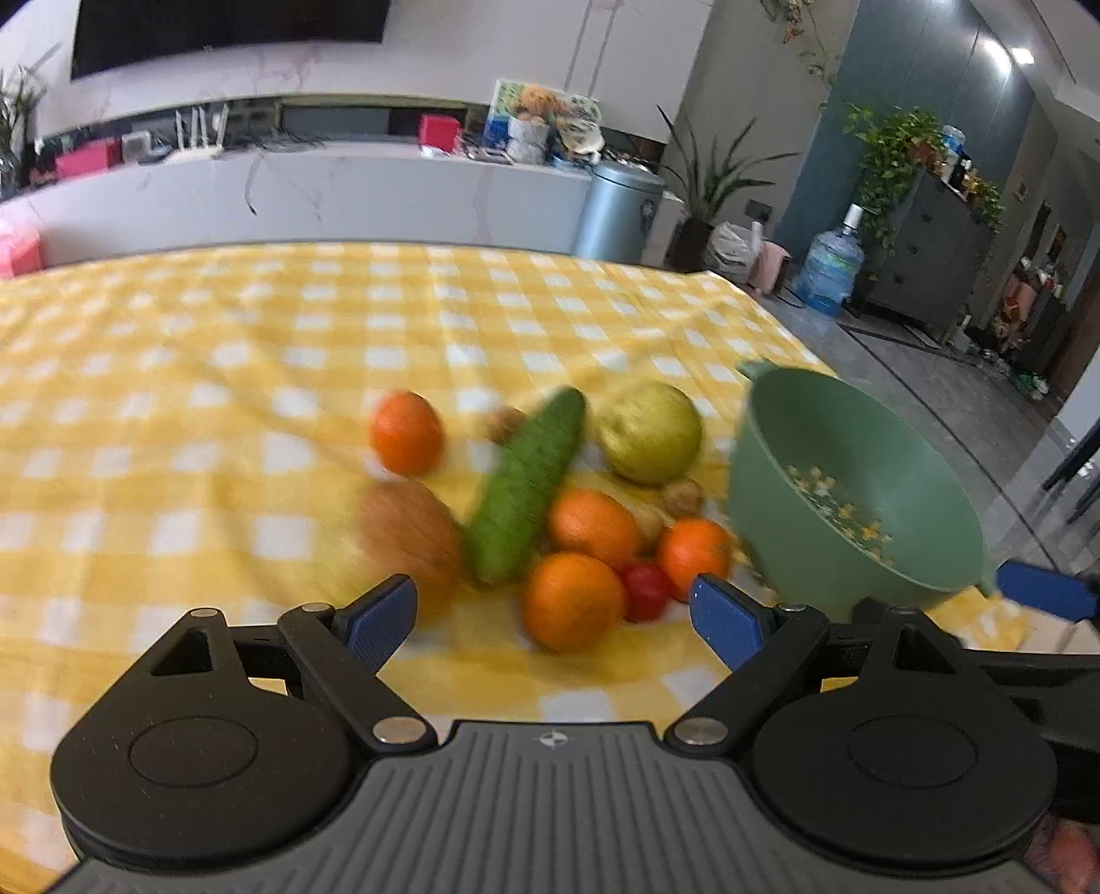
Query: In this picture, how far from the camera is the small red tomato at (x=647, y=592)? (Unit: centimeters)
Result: 23.9 cm
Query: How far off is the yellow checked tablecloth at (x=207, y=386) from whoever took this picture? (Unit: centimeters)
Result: 29.0 cm
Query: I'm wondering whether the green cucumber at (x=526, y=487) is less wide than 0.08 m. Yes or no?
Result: Yes
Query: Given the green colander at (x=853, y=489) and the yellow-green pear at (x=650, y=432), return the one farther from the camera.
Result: The green colander
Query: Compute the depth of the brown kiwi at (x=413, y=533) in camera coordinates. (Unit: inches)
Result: 7.5 in
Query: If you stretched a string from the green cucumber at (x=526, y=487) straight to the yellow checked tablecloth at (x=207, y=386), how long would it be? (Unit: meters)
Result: 0.234 m
